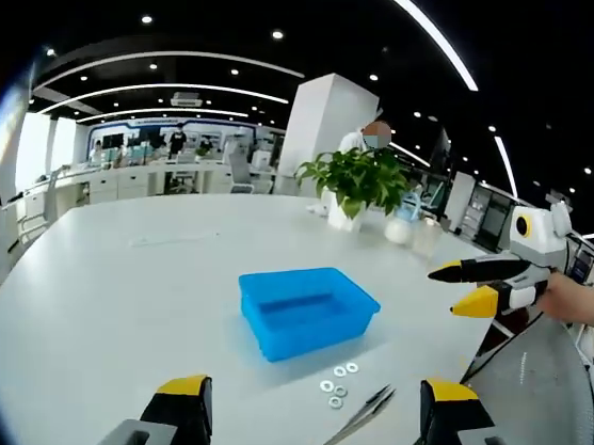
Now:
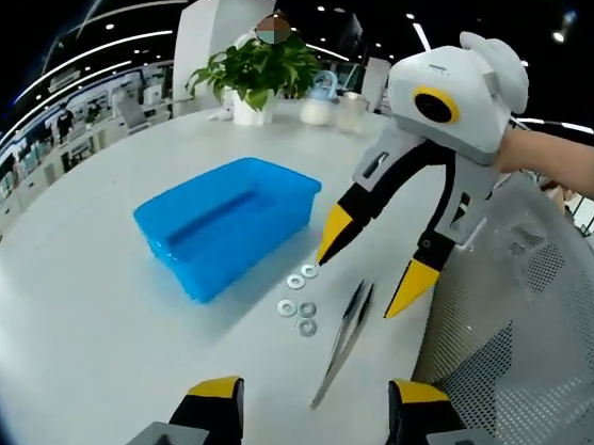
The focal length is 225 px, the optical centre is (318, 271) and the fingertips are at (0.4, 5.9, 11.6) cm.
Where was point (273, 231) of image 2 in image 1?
[336, 332]
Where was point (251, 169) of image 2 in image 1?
[332, 278]
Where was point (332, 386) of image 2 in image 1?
[340, 443]
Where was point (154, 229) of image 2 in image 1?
[250, 296]
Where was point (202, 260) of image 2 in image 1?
[280, 332]
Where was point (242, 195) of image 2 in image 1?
[322, 295]
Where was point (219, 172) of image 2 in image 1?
[309, 272]
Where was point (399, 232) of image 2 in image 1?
[430, 357]
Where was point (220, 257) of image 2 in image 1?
[295, 337]
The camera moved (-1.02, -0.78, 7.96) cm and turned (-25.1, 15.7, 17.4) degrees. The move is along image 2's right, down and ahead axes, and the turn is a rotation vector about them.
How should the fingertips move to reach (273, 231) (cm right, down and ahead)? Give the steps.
Match in image 1: (336, 332)
Lens distortion: small
Without the rotation = (336, 332) rotated by (25.1, -15.7, -17.4) degrees = (276, 234)
Parallax in x = 276 - 273 = 3 px, too small to triangulate
Estimated depth ≈ 20.8 cm
Right of the camera ≈ -4.3 cm
Down from the camera ≈ -3.8 cm
Offset = (right, down, depth) - fingertips = (-4.3, -3.8, 20.8) - (0.4, 5.9, 11.6) = (-4.7, -9.7, 9.2) cm
Between the fingers? no
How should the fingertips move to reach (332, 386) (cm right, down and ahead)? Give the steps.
Match in image 1: (340, 443)
Lens distortion: too large to triangulate
Estimated depth ≈ 14.8 cm
Right of the camera ≈ 1.0 cm
Down from the camera ≈ 8.3 cm
Offset = (right, down, depth) - fingertips = (1.0, 8.3, 14.8) - (0.4, 5.9, 11.6) = (0.6, 2.4, 3.2) cm
Between the fingers? no
